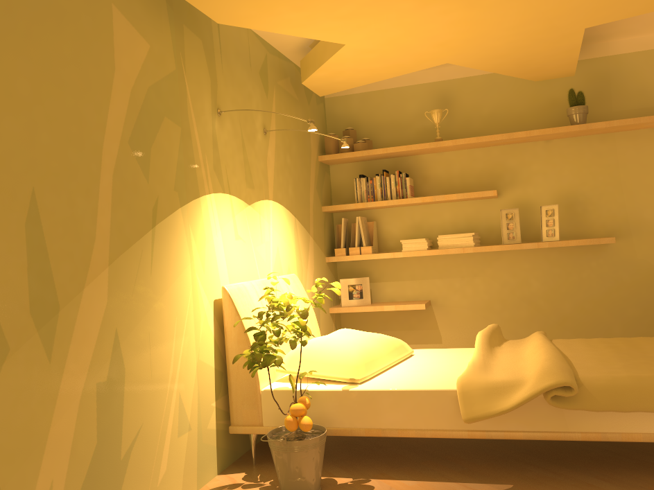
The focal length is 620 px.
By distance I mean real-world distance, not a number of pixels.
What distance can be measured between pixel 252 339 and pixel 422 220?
90.6 inches

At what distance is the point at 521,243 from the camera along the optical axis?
4.46 m

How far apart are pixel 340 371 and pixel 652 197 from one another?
2.86 meters

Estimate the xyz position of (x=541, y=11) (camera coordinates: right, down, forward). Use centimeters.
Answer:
(108, -118, 309)

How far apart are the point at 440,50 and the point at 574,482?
240 cm

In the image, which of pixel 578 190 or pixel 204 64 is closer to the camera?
pixel 204 64

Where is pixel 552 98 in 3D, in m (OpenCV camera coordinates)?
(1.69, -1.10, 4.60)

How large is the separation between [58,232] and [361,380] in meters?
1.54

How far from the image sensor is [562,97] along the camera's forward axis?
15.0ft

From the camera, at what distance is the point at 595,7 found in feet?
10.2

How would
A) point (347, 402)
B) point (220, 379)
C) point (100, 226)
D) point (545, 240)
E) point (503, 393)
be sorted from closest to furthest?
point (100, 226), point (503, 393), point (347, 402), point (220, 379), point (545, 240)

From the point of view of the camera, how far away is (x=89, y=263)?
2.16 meters

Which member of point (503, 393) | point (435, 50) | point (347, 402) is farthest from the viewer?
point (435, 50)

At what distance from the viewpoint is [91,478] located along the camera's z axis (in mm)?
2097

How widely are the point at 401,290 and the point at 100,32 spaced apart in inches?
128

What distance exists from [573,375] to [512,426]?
1.11 ft

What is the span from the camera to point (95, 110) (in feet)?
7.38

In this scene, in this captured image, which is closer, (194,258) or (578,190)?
(194,258)

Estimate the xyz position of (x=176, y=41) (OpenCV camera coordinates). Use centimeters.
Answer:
(-70, -95, 285)

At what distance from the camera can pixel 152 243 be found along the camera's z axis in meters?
2.55

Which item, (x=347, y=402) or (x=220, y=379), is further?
(x=220, y=379)

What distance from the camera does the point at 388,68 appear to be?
154 inches

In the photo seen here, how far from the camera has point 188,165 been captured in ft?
9.45
